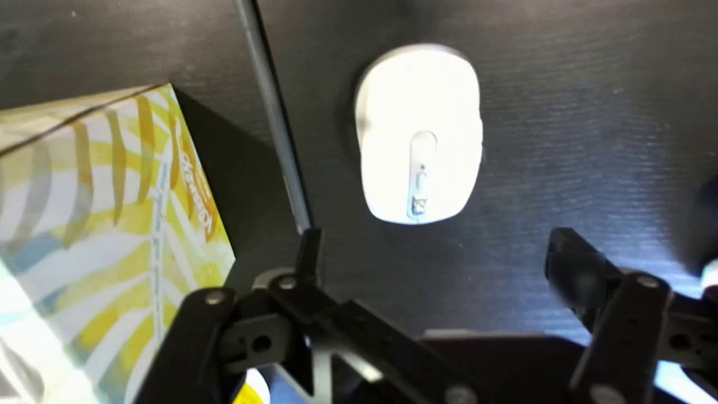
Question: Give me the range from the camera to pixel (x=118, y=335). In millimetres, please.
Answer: I'd say 139 millimetres.

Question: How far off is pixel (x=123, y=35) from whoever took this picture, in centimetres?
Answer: Estimated at 19.7 centimetres.

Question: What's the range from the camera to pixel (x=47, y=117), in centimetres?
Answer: 14.4 centimetres, roughly.

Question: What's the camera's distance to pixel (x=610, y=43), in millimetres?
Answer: Approximately 201 millimetres.

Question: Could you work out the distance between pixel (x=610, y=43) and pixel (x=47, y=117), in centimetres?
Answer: roughly 24.2 centimetres

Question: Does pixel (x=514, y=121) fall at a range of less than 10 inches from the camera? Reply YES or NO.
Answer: YES

